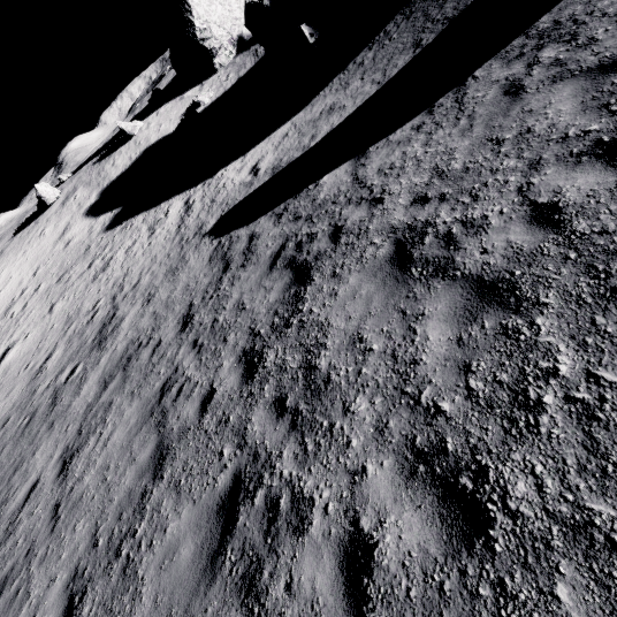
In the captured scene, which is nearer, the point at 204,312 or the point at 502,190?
the point at 502,190

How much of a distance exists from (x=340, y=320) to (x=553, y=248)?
2864 millimetres

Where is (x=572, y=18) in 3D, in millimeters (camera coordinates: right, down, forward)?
(4984, -5466, 6624)

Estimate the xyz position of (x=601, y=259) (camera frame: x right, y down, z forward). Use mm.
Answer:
(2761, -466, 3383)

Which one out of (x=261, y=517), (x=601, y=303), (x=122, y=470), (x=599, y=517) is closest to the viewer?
(x=599, y=517)

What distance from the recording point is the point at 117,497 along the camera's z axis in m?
6.47

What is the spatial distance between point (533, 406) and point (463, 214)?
3133 millimetres

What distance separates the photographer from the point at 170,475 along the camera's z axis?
584 cm

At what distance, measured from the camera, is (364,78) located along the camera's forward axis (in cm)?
1448

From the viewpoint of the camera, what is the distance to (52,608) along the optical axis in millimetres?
5689

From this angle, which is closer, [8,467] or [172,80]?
[8,467]

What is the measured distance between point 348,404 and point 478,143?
5031 mm

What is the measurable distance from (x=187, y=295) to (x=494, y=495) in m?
10.1

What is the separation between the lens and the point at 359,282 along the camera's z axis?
5879mm

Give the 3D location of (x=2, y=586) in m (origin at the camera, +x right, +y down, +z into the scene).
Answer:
(-5.54, 5.03, 7.02)

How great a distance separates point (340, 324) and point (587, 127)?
4.18 m

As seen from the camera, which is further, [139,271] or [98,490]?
[139,271]

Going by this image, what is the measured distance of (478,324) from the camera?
12.7 feet

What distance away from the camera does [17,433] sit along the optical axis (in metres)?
12.0

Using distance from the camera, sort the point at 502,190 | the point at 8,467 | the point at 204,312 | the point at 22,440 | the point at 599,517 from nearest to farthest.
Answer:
the point at 599,517 < the point at 502,190 < the point at 204,312 < the point at 8,467 < the point at 22,440

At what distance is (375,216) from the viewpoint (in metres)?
6.97

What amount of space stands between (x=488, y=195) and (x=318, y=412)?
3.83 meters

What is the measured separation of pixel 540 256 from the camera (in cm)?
388
